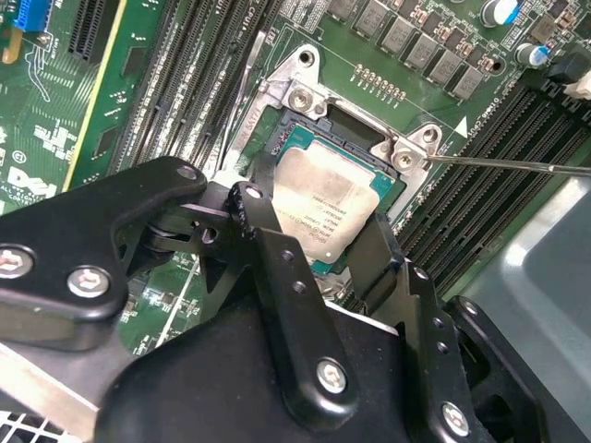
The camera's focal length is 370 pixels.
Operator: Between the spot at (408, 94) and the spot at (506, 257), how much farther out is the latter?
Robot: 3.0 centimeters
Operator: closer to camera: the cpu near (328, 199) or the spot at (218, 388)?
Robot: the spot at (218, 388)
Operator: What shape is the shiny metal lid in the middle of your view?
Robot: It is roughly square with rounded corners.
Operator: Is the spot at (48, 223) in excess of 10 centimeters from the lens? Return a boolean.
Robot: false
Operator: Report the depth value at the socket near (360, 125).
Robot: 14.1 centimeters
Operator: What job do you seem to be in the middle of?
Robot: Handling a CPU at its socket
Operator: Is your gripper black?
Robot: Yes, it's black
